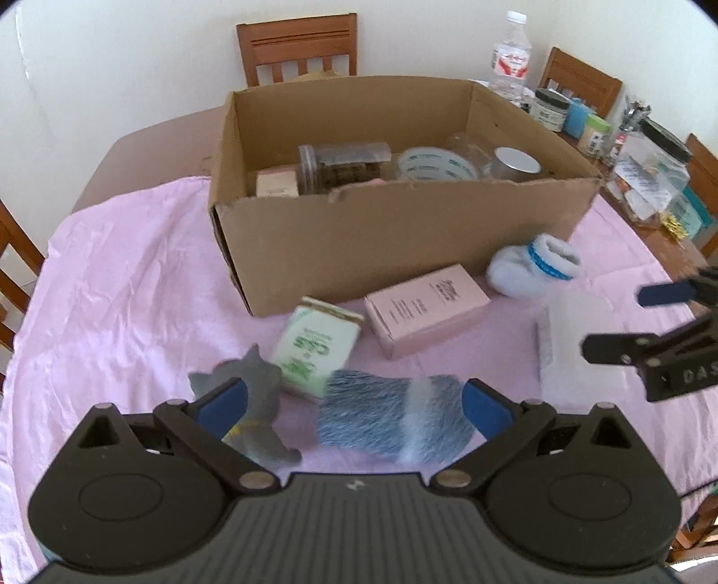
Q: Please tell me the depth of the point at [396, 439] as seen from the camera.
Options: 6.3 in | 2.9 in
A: 6.3 in
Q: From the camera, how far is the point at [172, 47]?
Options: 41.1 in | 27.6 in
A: 27.6 in
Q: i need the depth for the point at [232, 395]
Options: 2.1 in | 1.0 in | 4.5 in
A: 4.5 in
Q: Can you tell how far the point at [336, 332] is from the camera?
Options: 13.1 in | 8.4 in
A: 8.4 in
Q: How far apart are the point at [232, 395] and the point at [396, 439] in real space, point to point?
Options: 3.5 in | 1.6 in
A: 3.5 in
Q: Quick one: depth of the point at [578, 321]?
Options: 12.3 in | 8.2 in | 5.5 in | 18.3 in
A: 8.2 in
